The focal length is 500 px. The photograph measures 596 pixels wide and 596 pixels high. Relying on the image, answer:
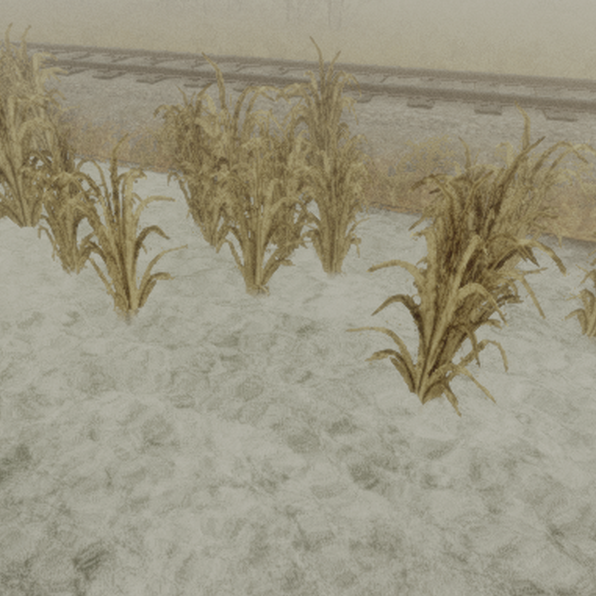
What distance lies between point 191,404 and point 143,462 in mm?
565

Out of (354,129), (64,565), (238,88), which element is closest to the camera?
(64,565)

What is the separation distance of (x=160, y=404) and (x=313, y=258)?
2.47 meters

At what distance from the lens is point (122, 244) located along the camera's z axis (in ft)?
13.5

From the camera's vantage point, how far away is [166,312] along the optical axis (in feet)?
15.8

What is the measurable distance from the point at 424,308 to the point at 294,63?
26.2 ft

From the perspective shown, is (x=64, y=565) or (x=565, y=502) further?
(x=565, y=502)

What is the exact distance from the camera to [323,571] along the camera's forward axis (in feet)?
9.94

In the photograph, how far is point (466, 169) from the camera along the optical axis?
463 centimetres

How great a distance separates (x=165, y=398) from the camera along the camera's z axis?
3.96m

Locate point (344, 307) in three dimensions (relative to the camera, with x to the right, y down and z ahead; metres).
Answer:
(0.44, 0.06, 4.97)

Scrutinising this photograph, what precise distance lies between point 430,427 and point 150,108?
6676 millimetres

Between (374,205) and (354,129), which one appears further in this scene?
(354,129)

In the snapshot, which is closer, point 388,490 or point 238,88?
point 388,490

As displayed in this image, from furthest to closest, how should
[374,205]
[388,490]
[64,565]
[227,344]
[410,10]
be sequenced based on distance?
[410,10], [374,205], [227,344], [388,490], [64,565]

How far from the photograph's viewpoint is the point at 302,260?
5.61 m

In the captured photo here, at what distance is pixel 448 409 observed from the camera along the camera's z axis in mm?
4017

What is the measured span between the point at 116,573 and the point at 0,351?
2334mm

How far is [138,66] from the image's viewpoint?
29.6 feet

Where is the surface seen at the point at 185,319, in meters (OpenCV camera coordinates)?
(-1.08, 0.19, 4.74)

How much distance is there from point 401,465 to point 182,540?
1491mm

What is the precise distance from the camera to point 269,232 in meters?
4.55

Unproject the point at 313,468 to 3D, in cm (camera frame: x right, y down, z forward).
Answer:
(9, 111, 354)
